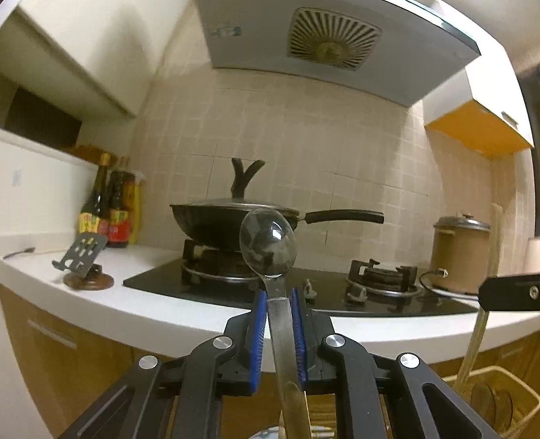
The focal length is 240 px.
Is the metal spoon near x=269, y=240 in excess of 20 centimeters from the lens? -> no
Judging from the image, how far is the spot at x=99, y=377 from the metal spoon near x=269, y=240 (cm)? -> 37.6
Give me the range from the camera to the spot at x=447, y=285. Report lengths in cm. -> 59.3
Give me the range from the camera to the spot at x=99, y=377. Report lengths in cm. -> 25.1
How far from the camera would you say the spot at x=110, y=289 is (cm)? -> 30.5
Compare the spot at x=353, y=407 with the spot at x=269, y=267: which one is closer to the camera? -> spot at x=353, y=407
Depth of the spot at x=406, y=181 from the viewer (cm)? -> 88.4
